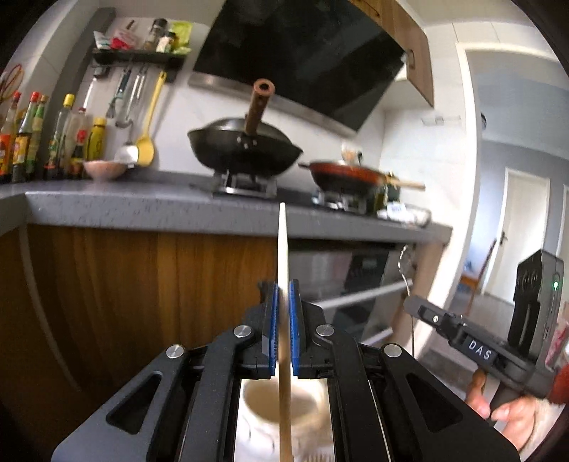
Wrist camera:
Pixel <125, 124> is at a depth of 54.8 cm.
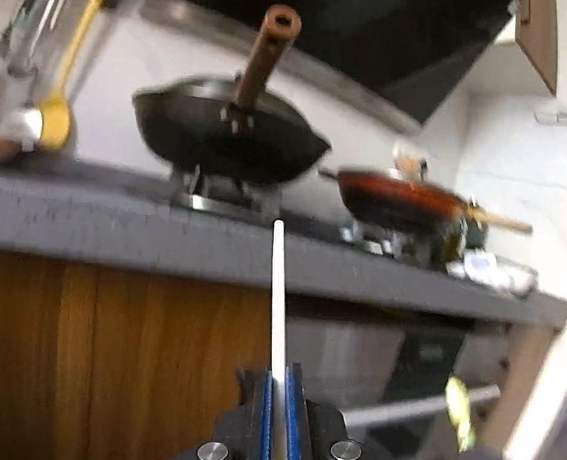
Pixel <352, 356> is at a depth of 43.7 cm.
